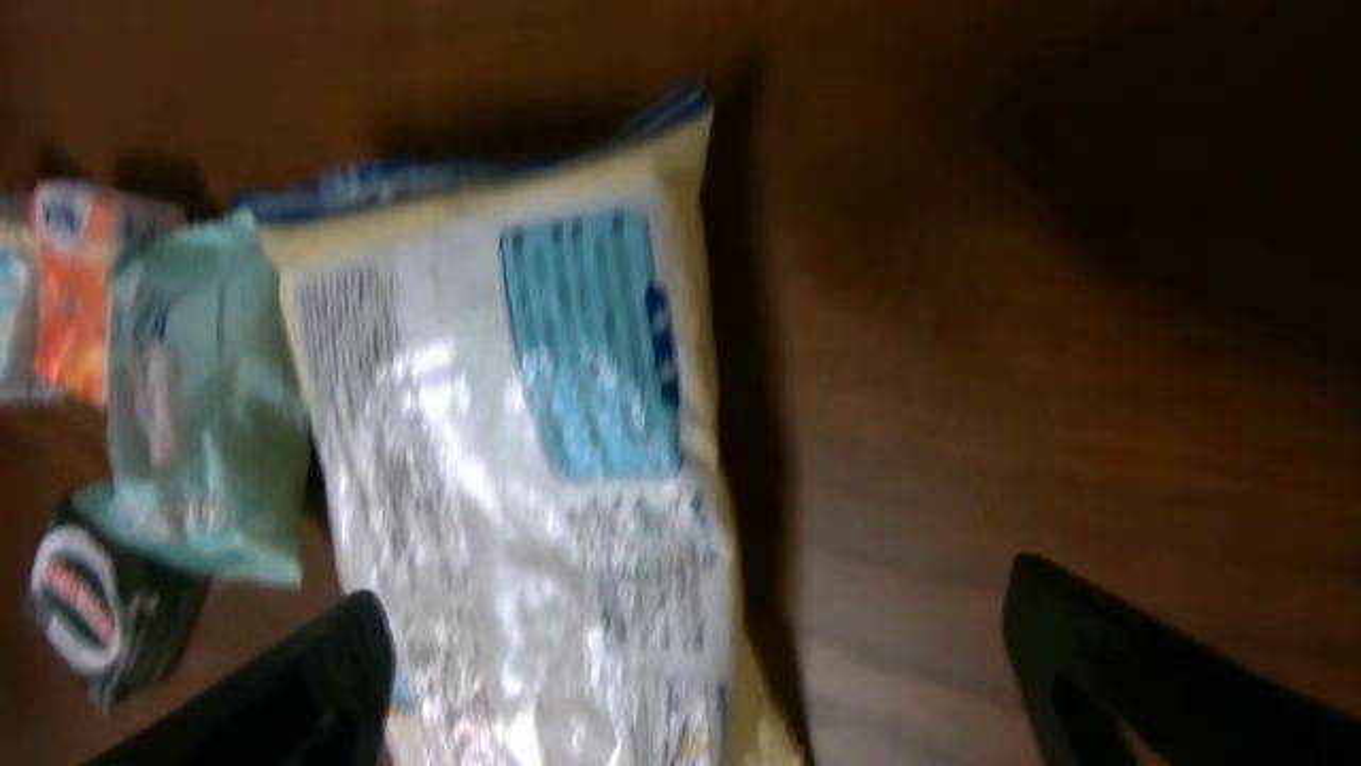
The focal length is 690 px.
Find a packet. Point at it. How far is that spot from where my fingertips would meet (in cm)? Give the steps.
Where the fingertips would meet: pixel (672, 633), depth ≈ 9.5 cm
Packet: pixel (196, 503), depth ≈ 22.1 cm
Ahead = object depth − fingertip depth = 22.1 − 9.5 = 12.6 cm
Right of the fingertips ≈ -15.4 cm
Down from the fingertips ≈ 0.5 cm
Straight-line distance = √(ahead² + right² + down²) = √(12.6² + (-15.4)² + 0.5²) = 19.9 cm
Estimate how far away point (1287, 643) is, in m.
0.141
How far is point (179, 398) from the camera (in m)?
0.212
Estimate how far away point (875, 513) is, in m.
0.172
